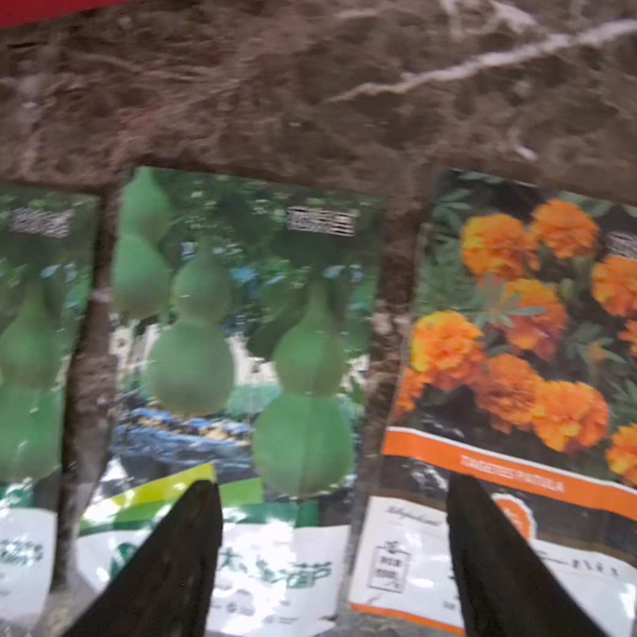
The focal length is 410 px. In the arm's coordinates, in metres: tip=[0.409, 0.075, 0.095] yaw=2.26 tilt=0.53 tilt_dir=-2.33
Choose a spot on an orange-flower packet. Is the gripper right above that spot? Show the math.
Orange-flower packet: at (550, 350)
Spot straight below the gripper: (346, 409)
Error right in the image ≈ 0.084 m
Error up in the image ≈ 0.024 m
Image right, in the arm's axes = (cos(yaw), sin(yaw)) = (cos(2.26), sin(2.26)) = (-0.636, 0.772)
Image up, in the arm's axes = (-sin(yaw), cos(yaw)) = (-0.772, -0.636)
Move = error right * image right + error up * image up = 0.084 * (-0.636, 0.772) + 0.024 * (-0.772, -0.636) = (-0.072, 0.050) m
Goal = tip + move = (0.409, 0.075) + (-0.072, 0.050) = (0.337, 0.125) m
Distance to move = sqrt((-0.072)^2 + 0.050^2) = 0.088 m
Lined up (within 0.02 m)? 0.088 >= 0.02, so no
